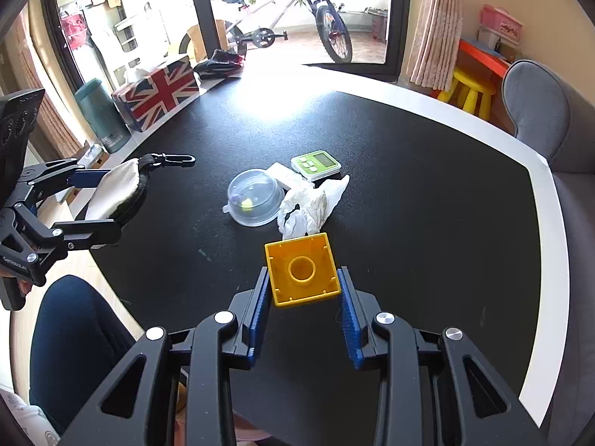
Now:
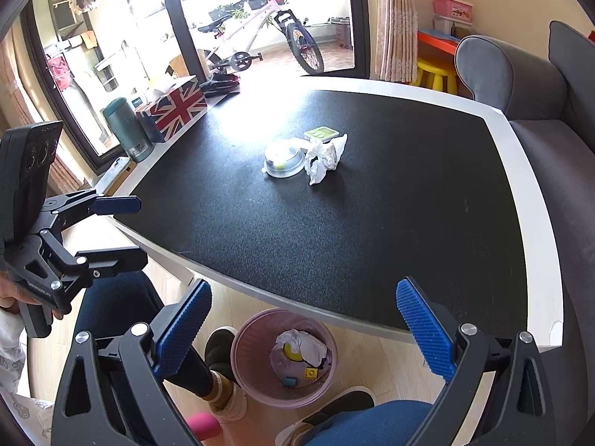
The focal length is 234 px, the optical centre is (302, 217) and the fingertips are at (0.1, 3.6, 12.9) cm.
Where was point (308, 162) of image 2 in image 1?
[283, 215]
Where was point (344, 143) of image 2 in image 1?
[342, 188]
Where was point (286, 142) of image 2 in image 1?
[264, 172]
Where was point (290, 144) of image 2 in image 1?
[270, 174]
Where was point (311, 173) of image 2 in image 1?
[285, 231]
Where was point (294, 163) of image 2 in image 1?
[267, 207]
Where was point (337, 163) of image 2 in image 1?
[325, 220]
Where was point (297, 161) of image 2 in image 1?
[271, 205]
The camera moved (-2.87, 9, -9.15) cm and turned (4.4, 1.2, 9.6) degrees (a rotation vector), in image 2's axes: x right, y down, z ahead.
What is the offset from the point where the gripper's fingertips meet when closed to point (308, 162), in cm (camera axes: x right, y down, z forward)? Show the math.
Match in image 1: (283, 215)
Lens distortion: small
With the camera's turn undone = (283, 215) rotated by (-4.4, -1.2, -9.6) degrees = (279, 237)
Shift in y = 237 - 162 = 75 px
Pixels from centre = 237 - 217 = 20 px
Depth = (focal length * move down - pixels from centre * move ahead) / shift = (234 * 9 - 20 * (-9.15)) / 75 = (2106 - (-183)) / 75 = 2289 / 75 = 30.5 cm
Right of the camera = (x - centre x) * depth / focal length = (308 - 302) * 30.5 / 234 = 0.8 cm
Down from the camera = (y - centre y) * depth / focal length = (162 - 217) * 30.5 / 234 = -7.2 cm
Offset = (right, down, depth) - fingertips = (0.8, -7.2, 30.5) - (0.1, 3.6, 12.9) = (0.7, -10.8, 17.6) cm
Between the fingers? no
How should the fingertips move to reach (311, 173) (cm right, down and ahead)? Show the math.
Match in image 1: (285, 231)
Lens distortion: small
With the camera's turn undone = (285, 231) rotated by (-4.4, -1.2, -9.6) degrees = (284, 252)
Shift in y = 252 - 173 = 79 px
Pixels from centre = 252 - 217 = 35 px
Depth = (focal length * move down - pixels from centre * move ahead) / shift = (234 * 9 - 35 * (-9.15)) / 79 = (2106 - (-320.25)) / 79 = 2426.25 / 79 = 30.7 cm
Right of the camera = (x - centre x) * depth / focal length = (311 - 302) * 30.7 / 234 = 1.2 cm
Down from the camera = (y - centre y) * depth / focal length = (173 - 217) * 30.7 / 234 = -5.8 cm
Offset = (right, down, depth) - fingertips = (1.2, -5.8, 30.7) - (0.1, 3.6, 12.9) = (1.1, -9.4, 17.8) cm
Between the fingers? no
